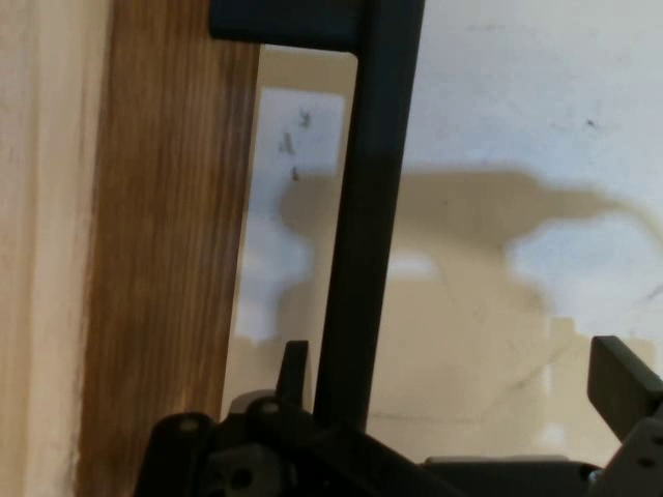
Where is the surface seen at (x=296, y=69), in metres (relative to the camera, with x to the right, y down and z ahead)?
(-0.013, -0.066, 0.233)

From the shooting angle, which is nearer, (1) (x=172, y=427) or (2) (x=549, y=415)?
(1) (x=172, y=427)

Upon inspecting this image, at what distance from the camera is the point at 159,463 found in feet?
0.355

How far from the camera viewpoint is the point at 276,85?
0.235 m

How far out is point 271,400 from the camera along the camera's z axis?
12.9 cm

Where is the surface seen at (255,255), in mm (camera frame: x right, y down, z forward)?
(-29, 3, 240)

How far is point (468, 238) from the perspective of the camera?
8.89 inches

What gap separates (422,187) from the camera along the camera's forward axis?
228 millimetres

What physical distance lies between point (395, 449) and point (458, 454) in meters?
0.023

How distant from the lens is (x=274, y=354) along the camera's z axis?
0.240 m

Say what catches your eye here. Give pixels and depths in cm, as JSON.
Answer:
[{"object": "black handle", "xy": [368, 207], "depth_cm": 14.3}]

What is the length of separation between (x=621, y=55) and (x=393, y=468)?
0.176 meters

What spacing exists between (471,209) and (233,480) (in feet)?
0.470

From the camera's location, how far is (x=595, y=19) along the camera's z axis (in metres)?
0.215

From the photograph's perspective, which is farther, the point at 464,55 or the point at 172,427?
the point at 464,55

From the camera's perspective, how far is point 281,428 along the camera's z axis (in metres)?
0.118

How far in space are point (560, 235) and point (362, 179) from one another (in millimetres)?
108

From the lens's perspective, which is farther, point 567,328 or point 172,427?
point 567,328
